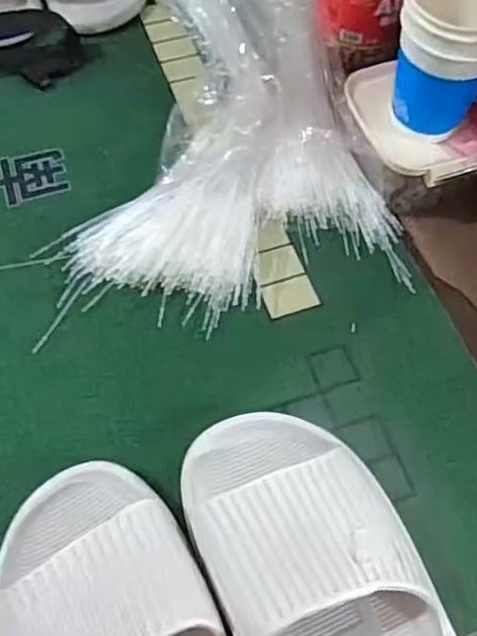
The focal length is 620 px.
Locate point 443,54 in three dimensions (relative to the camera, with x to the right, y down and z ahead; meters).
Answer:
(0.130, -0.167, 0.388)

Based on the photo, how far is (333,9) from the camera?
556 mm

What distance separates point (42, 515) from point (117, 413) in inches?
3.24

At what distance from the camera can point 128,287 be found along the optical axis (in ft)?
1.459

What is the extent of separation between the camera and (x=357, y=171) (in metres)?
0.494

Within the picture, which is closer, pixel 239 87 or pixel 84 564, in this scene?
pixel 84 564

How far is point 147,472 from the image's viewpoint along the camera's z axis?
39.1 cm

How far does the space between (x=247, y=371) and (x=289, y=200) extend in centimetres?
14.3

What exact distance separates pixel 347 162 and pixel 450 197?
0.305 feet

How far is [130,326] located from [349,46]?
1.128ft

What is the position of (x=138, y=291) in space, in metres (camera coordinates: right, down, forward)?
(-0.070, -0.018, 0.443)

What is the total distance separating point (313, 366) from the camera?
0.434 meters

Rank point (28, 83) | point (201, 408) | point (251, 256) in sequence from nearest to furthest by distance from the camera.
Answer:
point (201, 408), point (251, 256), point (28, 83)

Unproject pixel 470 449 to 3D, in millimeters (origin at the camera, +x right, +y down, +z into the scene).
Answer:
(152, 86, 394)

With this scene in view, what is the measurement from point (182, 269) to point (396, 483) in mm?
210

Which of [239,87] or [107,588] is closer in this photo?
[107,588]

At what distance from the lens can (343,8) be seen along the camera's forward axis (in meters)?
0.554

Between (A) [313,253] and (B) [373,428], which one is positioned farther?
(A) [313,253]

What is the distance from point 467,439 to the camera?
39.7 cm

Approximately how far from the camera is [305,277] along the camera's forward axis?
0.473 metres

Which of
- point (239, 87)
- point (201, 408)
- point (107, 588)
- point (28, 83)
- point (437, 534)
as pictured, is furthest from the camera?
point (28, 83)

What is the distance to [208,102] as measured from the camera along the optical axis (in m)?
0.508

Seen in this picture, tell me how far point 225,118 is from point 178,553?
1.117 feet
